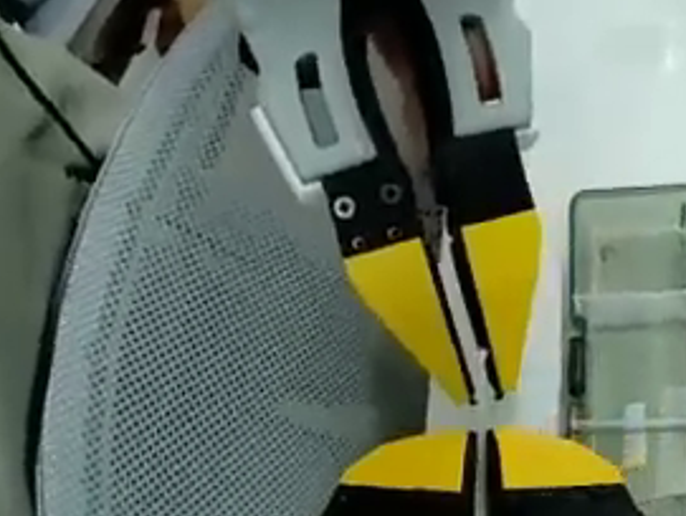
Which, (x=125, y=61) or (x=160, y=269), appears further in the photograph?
(x=125, y=61)

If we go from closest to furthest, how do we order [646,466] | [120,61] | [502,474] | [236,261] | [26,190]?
1. [502,474]
2. [646,466]
3. [26,190]
4. [236,261]
5. [120,61]

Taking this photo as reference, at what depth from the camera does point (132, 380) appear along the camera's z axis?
0.24 metres

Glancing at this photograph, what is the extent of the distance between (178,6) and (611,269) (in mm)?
1430

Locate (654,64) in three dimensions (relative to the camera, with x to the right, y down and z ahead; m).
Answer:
(0.194, -0.122, 0.280)

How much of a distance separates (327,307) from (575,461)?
0.749 feet

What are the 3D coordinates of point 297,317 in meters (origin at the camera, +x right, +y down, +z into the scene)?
(-0.026, 0.034, 0.301)

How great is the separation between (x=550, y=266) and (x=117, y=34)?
1458mm

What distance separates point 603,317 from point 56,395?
255 mm

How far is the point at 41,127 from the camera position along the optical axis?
0.25 m

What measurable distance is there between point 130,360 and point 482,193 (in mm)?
188

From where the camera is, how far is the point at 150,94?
26.1 cm

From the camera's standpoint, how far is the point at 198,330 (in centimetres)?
27.0

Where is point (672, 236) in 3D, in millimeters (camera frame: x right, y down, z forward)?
(169, -8, 239)

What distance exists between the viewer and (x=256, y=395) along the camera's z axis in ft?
0.91

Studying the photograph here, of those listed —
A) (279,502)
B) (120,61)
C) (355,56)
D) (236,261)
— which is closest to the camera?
(355,56)

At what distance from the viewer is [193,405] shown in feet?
0.84

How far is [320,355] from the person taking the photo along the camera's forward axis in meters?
0.30

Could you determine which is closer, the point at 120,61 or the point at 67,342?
the point at 67,342

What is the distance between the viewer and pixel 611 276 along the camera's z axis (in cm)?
25.0

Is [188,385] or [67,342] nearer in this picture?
[67,342]

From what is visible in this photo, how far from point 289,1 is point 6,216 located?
0.577 feet

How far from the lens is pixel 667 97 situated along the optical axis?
268 millimetres
